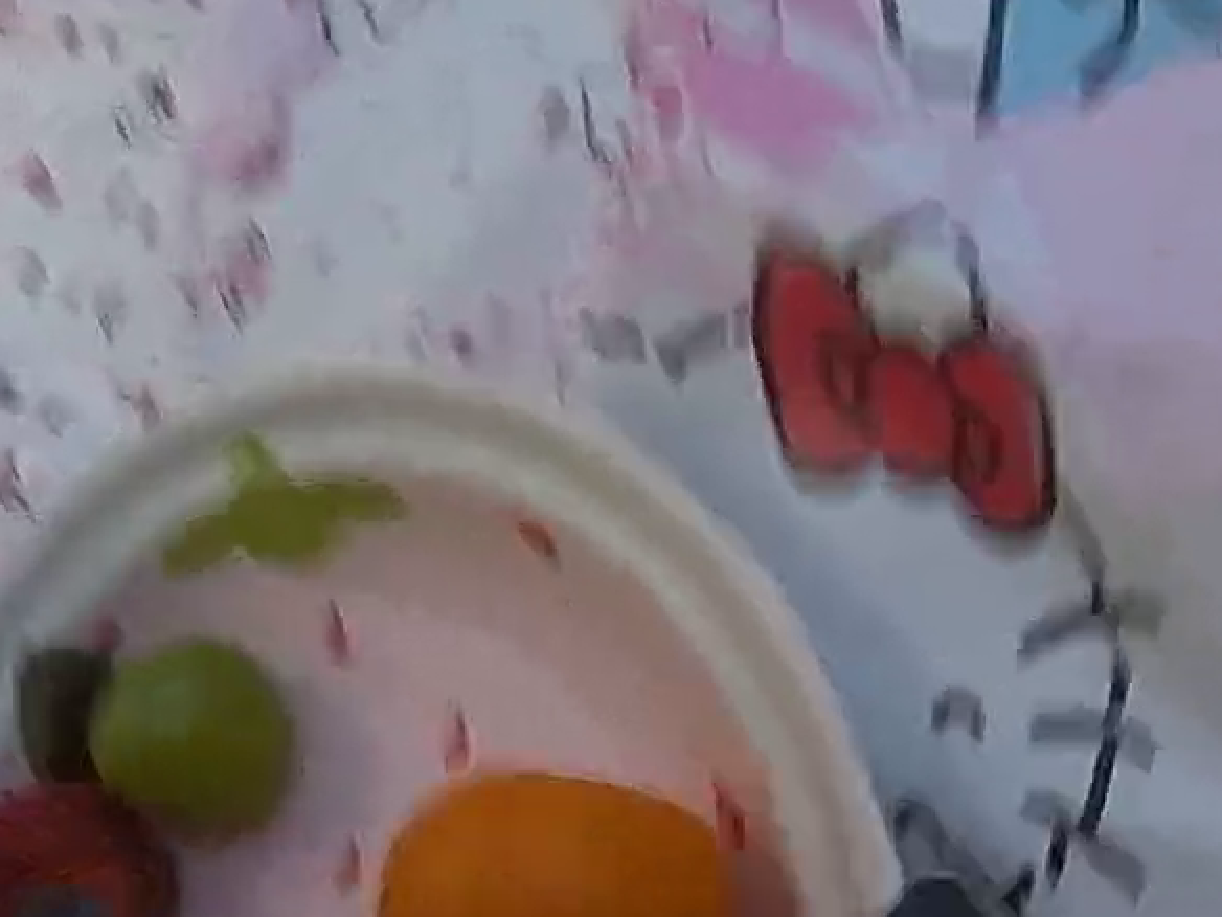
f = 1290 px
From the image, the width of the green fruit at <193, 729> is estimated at 3 cm.
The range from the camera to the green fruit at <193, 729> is 20 cm.
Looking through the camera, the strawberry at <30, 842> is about 20 cm away.
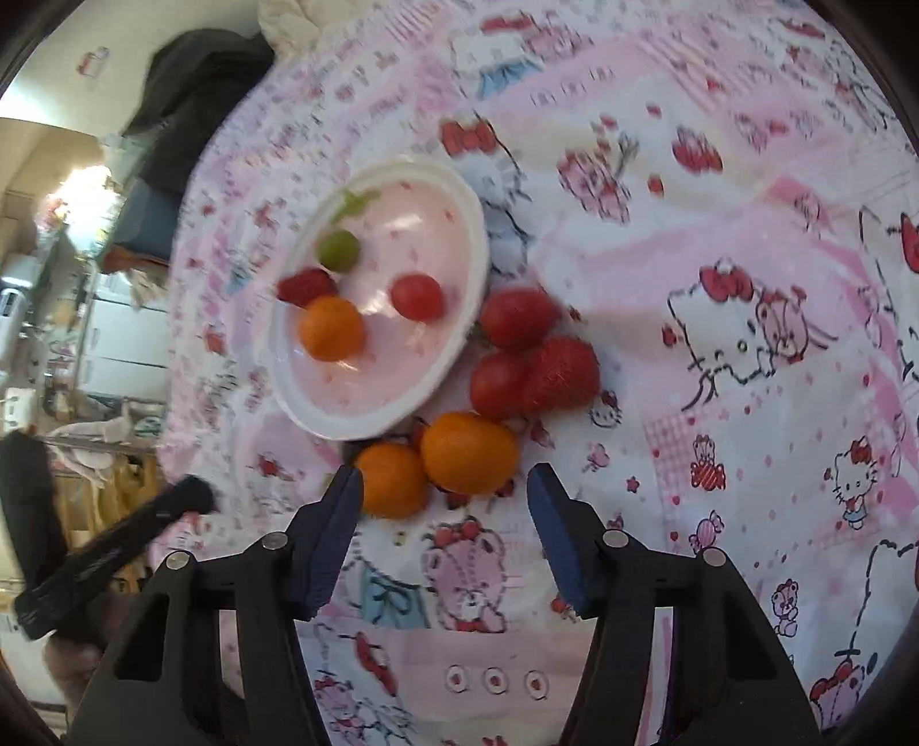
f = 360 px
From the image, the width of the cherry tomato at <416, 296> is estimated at 3 cm.
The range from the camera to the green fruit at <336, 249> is 24 cm.
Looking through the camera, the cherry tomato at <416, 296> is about 19 cm away.
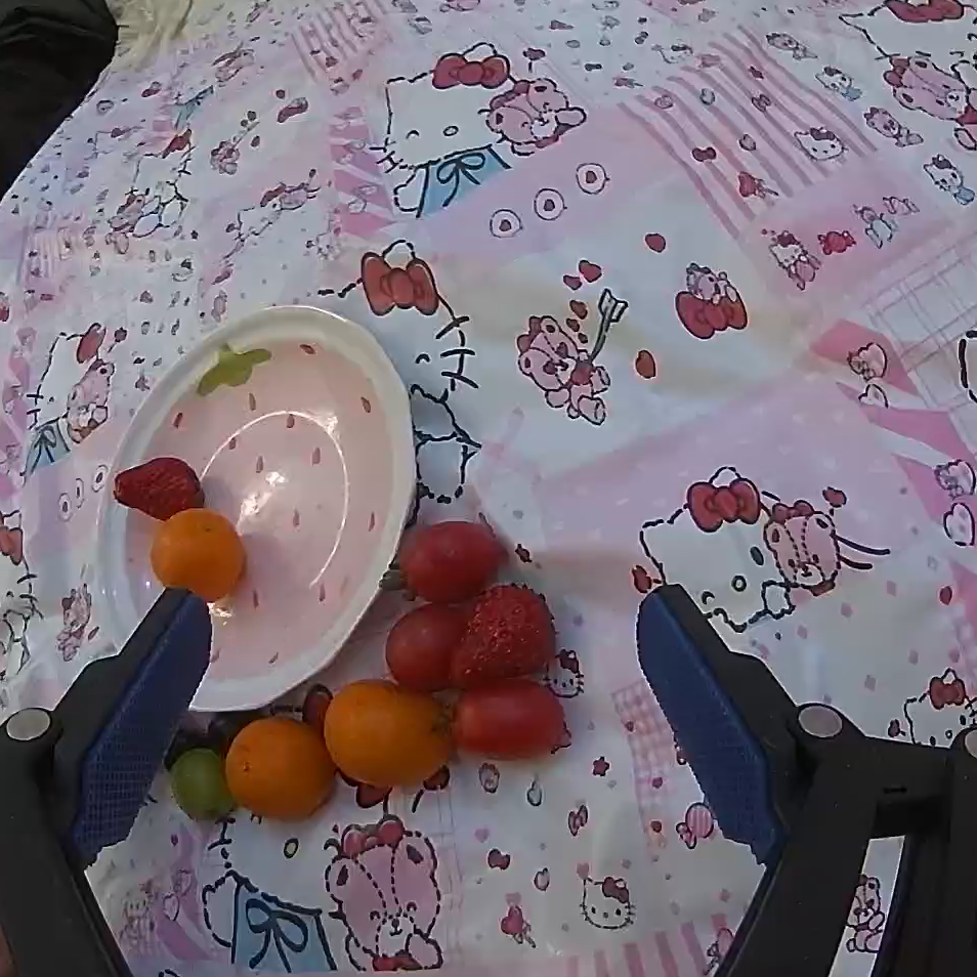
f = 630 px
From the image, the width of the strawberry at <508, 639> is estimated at 3 cm.
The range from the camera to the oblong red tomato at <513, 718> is 18 cm.
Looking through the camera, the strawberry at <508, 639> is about 19 cm away.
